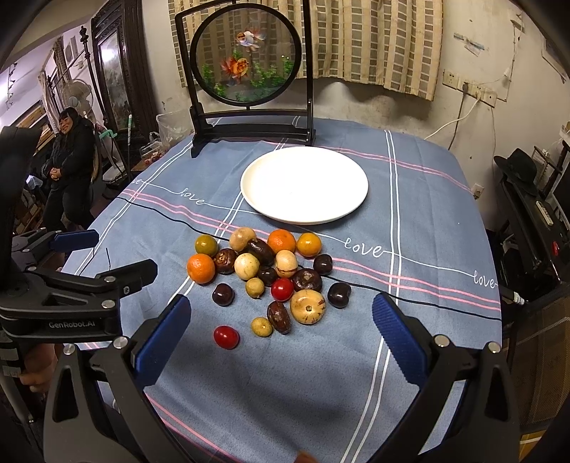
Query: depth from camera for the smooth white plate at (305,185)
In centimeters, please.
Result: 45.3 centimeters.
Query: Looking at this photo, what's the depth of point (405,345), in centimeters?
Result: 7.2 centimeters.
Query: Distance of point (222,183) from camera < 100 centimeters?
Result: Yep.
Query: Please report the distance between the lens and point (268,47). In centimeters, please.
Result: 38.3 centimeters.
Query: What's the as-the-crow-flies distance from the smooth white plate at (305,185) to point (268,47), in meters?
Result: 0.359 meters.
